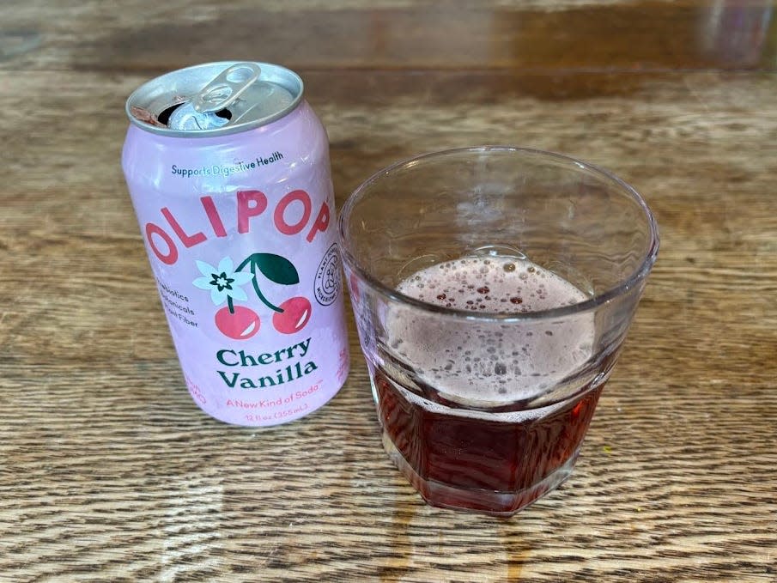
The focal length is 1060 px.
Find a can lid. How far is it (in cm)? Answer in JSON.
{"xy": [215, 99], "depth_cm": 32.9}
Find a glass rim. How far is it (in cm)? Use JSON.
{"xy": [500, 315], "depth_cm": 28.9}
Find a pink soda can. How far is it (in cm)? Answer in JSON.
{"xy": [240, 237], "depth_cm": 32.0}
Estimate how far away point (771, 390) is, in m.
0.369
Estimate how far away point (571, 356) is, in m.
0.315
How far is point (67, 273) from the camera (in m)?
0.438
